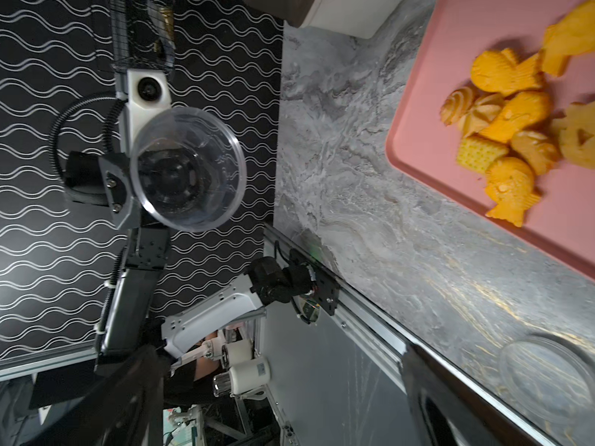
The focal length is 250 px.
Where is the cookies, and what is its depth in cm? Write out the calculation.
Pixel: (516, 127)
Edges: (506, 102), (523, 129)
Size in the image = √((523 − 506)² + (129 − 102)²) = 32 px
Physical size ≈ 2.9 cm
Depth = focal length × physical size ÷ size in the image = 250 × 2.9 ÷ 32 = 22.7 cm
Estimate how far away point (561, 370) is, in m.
0.23
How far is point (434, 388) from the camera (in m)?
0.08
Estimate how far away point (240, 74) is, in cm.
70.8
